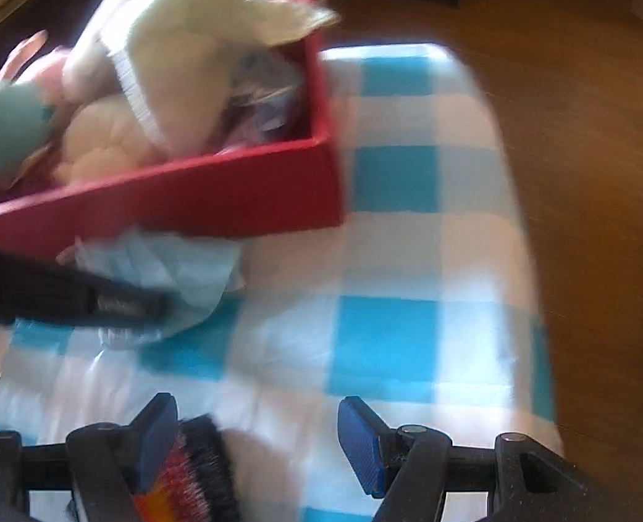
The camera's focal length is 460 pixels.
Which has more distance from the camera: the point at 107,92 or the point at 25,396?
point at 107,92
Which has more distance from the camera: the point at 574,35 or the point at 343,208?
point at 574,35
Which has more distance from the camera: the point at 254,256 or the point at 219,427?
point at 254,256
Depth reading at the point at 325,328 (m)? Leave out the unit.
0.235
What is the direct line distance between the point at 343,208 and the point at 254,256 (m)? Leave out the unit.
0.058
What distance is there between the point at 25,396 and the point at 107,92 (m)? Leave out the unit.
0.210
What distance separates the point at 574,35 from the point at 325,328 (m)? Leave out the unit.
0.941
